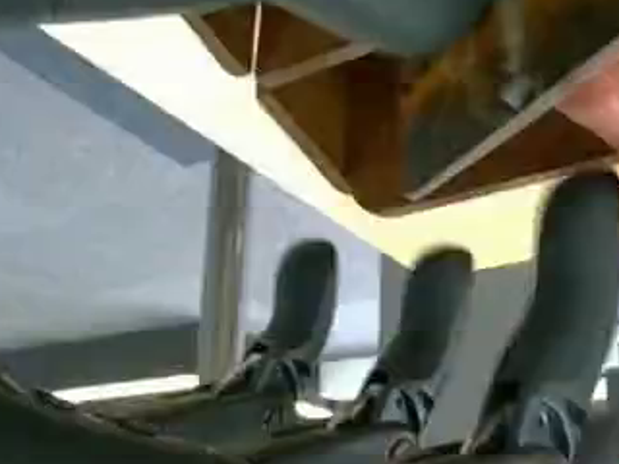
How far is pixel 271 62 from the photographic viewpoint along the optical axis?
0.525 feet

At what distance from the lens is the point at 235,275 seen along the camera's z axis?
150.9 centimetres

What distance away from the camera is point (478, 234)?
0.532 metres

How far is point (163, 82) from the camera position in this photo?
0.383 m
